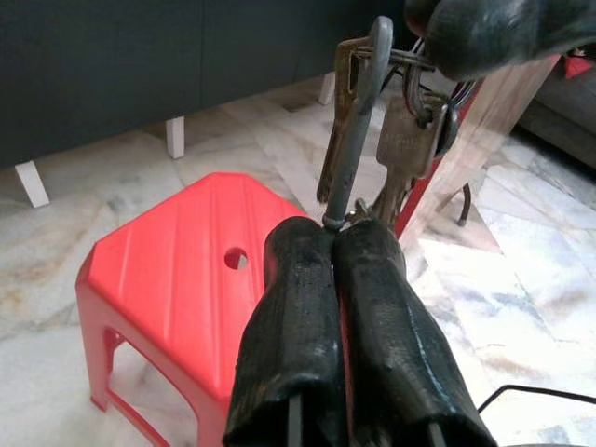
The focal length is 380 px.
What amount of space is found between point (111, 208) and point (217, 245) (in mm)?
698

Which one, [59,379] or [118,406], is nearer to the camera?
[118,406]

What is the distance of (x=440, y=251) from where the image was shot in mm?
1173

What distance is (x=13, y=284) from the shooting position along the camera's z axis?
0.846 metres

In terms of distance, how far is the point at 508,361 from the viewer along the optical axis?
966 mm

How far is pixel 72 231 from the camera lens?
0.960 metres

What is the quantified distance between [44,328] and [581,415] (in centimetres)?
126.4

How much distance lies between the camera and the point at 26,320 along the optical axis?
0.802 m

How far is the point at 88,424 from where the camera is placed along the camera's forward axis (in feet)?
2.290

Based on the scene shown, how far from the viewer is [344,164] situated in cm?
9.6

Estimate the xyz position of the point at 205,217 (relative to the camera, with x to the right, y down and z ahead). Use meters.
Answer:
(-0.125, -0.013, 0.502)

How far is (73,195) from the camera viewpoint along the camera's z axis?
40.76 inches

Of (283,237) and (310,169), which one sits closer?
(283,237)

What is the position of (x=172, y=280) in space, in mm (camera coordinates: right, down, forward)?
(-144, 62, 428)

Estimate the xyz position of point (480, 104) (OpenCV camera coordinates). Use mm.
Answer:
(281, -188, 569)

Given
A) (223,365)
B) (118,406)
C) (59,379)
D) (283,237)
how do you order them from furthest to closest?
(59,379) > (118,406) > (223,365) > (283,237)

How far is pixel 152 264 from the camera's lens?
437 millimetres

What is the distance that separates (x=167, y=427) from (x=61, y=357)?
0.268 meters

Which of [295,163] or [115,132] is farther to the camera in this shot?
[295,163]

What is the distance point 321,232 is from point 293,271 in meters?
0.019

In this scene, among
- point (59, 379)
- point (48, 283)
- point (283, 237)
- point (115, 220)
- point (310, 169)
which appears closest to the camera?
point (283, 237)

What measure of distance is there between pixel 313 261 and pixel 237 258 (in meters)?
0.406
